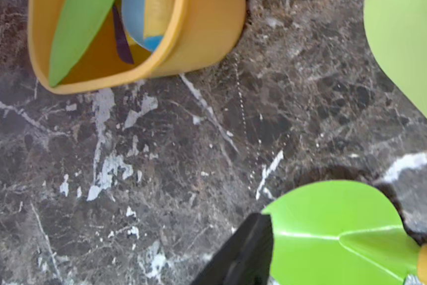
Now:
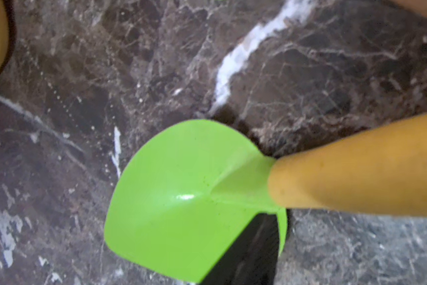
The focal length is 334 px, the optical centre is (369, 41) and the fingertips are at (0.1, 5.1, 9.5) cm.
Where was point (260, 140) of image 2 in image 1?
[406, 221]
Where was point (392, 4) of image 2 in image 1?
out of view
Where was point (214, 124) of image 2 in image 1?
[381, 195]
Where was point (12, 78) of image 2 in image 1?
[207, 72]
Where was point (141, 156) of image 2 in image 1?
[310, 189]
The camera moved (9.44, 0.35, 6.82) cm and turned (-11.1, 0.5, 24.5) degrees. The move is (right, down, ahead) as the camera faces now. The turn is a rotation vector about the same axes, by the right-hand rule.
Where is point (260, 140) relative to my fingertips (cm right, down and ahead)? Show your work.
Same point in image 1: (406, 221)
Lens distortion: small
With the camera's turn undone = (406, 221) rotated by (11.1, -0.5, -24.5) degrees = (454, 118)
Shift in x = 454 − 260 = 194 px
Pixels from centre = 454 − 369 = 85 px
Depth = (focal length × move right − pixels from centre × move ahead) / shift = (334 × 9.44 − 85 × 6.82) / 194 = (3152.96 − 579.7) / 194 = 2573.26 / 194 = 13.3 cm
Right of the camera ≈ -4.3 cm
Down from the camera ≈ 3.6 cm
From the fingertips = (right, down, depth) − fingertips = (-4.3, 3.6, 13.3) − (0.1, 5.1, 9.5) = (-4.4, -1.5, 3.8) cm
Would closing now pinch that exact spot? no
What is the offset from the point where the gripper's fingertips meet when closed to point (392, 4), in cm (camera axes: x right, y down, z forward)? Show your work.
Same point in image 1: out of view, so can't triangulate
Estimated depth ≈ 10.5 cm
Right of the camera = (x − centre x) × depth / focal length = (392 − 369) × 10.5 / 334 = 0.7 cm
Down from the camera = (y − centre y) × depth / focal length = (4 − 41) × 10.5 / 334 = -1.2 cm
From the fingertips = (right, down, depth) − fingertips = (0.7, -1.2, 10.5) − (0.1, 5.1, 9.5) = (0.6, -6.3, 1.0) cm
Would closing now pinch that exact spot? no
